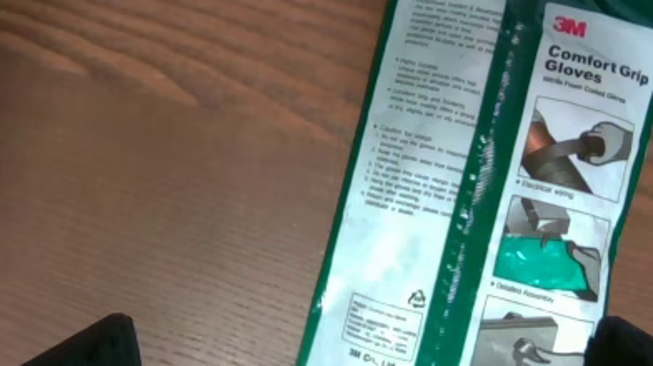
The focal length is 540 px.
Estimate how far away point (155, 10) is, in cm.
27.8
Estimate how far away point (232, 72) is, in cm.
27.4
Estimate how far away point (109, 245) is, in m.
0.271
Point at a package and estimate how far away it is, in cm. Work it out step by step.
Location: (532, 20)
Edges: (349, 168), (620, 231)
Apparent size = sqrt((620 - 349)**2 + (231 - 168)**2) = 278 px
True size ~ 12.9 cm
Depth = focal length * true size / apparent size = 540 * 12.9 / 278 = 25.1 cm
